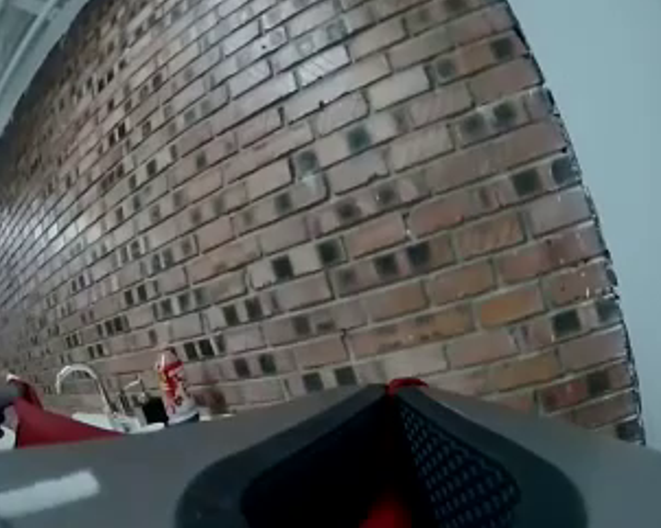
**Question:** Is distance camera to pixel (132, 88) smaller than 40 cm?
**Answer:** no

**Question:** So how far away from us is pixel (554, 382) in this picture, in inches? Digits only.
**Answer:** 18.4

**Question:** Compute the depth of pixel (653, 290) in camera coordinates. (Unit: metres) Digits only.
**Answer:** 0.368

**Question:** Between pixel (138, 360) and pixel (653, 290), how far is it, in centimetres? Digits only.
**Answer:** 123.3

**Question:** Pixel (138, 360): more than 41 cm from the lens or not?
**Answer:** yes

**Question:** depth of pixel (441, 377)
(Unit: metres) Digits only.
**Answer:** 0.555

